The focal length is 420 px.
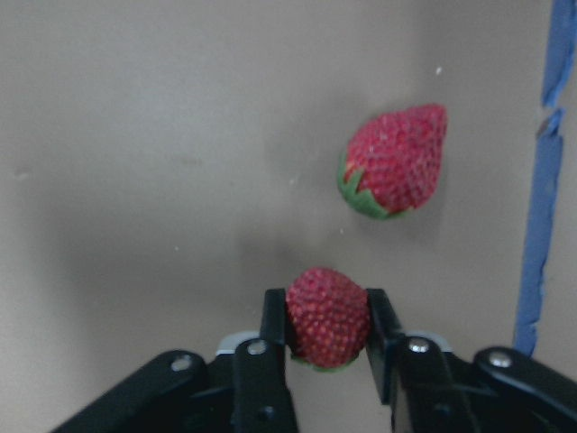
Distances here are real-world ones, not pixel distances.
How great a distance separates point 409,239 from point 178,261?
3.48 inches

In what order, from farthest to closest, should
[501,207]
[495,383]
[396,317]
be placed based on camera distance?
[501,207] > [396,317] > [495,383]

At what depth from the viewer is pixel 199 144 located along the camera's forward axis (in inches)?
5.81

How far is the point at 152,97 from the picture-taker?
0.468 ft

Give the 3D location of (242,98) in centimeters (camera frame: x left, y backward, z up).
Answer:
(1.8, -14.3, 3.9)

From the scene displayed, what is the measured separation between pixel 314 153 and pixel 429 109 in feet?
0.140

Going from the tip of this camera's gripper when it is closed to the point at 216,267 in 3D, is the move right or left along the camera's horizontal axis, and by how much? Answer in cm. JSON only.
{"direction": "left", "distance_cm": 4.2}

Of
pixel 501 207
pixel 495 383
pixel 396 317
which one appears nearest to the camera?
pixel 495 383

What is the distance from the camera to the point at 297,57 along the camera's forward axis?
13.9cm

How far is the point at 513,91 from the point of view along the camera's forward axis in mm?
144

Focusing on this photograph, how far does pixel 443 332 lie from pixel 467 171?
6.6cm

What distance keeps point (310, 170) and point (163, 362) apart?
0.261ft

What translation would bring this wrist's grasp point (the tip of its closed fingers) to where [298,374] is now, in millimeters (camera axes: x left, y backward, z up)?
(10, -18, -28)

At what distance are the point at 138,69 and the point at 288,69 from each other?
50 mm

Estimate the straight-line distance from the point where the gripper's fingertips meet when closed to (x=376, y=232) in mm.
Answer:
37

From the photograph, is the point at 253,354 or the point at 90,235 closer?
the point at 253,354

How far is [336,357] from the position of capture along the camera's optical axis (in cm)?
13.4

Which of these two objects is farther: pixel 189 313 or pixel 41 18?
pixel 189 313

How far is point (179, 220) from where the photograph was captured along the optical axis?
15.6 centimetres

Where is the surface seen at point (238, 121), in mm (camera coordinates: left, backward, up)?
(20, -145, 32)

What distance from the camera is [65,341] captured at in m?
0.170

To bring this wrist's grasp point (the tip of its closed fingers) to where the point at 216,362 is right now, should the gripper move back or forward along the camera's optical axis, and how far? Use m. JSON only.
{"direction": "back", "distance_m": 0.048}

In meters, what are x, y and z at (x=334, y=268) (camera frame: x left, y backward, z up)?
(-0.015, -0.162, -0.021)

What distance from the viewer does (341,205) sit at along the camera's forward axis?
15.5 cm

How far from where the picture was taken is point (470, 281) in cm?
16.5

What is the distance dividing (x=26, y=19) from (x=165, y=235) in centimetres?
8.3
